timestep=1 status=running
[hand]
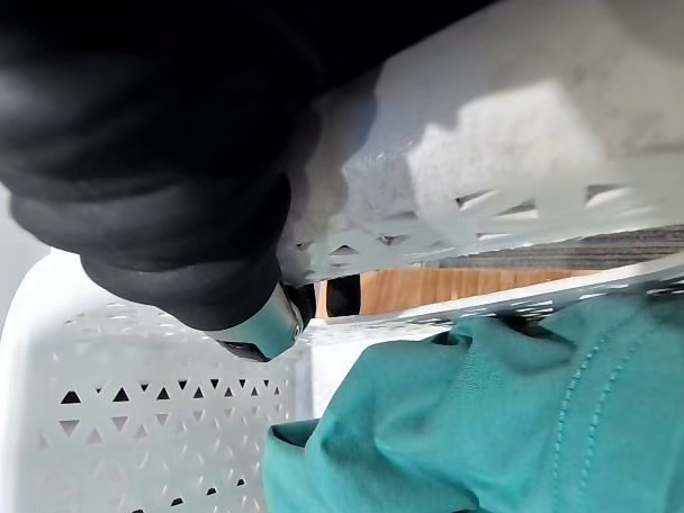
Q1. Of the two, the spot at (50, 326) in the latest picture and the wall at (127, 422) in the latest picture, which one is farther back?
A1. wall at (127, 422) in the latest picture

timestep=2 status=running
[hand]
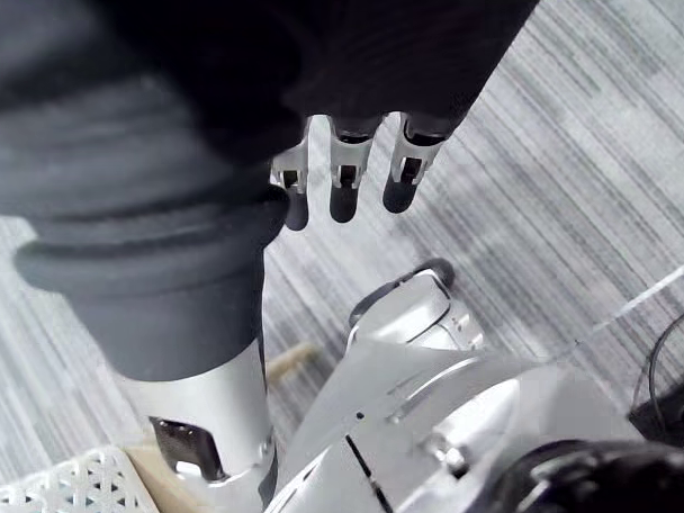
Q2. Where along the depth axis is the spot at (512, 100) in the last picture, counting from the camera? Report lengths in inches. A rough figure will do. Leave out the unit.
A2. 22

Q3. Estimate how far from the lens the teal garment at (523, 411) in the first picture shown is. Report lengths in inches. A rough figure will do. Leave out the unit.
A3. 4

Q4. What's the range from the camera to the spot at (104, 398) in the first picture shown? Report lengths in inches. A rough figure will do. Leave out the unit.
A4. 6

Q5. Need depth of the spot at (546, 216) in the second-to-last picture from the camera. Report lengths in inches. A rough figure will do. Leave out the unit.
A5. 3

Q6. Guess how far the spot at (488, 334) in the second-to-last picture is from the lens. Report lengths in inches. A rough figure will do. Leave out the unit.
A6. 5

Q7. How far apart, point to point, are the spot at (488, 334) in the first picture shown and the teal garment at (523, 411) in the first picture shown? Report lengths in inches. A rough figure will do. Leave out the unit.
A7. 1

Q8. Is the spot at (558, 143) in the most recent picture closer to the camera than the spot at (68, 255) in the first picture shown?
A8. No

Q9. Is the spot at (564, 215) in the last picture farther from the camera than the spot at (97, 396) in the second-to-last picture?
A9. Yes

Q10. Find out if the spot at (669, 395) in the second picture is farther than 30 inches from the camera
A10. No

